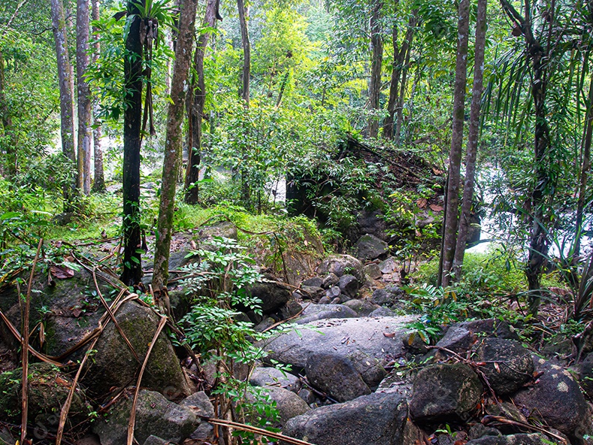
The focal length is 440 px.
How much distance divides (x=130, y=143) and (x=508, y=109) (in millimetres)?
4597

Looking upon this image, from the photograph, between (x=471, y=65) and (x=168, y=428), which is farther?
(x=471, y=65)

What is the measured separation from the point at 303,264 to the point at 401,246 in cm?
219

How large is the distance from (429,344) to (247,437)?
2230mm

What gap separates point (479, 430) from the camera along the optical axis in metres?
3.49

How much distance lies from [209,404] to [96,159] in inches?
462

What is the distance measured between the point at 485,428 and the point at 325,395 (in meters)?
1.40

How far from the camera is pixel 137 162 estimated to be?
3.86m

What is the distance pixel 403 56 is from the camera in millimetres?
13762

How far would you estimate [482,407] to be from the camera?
3.67m

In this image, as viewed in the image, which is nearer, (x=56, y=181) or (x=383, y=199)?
(x=56, y=181)

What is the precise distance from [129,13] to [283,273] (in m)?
4.93

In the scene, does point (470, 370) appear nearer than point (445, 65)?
Yes

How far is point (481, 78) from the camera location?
5054 millimetres

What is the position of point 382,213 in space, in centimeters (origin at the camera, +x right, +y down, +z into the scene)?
(206, -24, 1074)

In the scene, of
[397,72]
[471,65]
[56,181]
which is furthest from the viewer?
[397,72]

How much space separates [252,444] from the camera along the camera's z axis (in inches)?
108

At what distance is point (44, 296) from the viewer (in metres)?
3.56

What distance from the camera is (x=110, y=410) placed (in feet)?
10.2

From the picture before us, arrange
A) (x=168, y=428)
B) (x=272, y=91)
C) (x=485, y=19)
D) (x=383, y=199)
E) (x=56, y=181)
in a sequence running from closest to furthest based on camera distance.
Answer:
(x=168, y=428) → (x=485, y=19) → (x=56, y=181) → (x=383, y=199) → (x=272, y=91)

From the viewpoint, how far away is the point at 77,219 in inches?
330

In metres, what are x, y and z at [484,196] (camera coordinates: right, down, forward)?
(4.09, -0.58, 9.92)

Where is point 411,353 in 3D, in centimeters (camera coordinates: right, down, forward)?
(117, 135, 465)
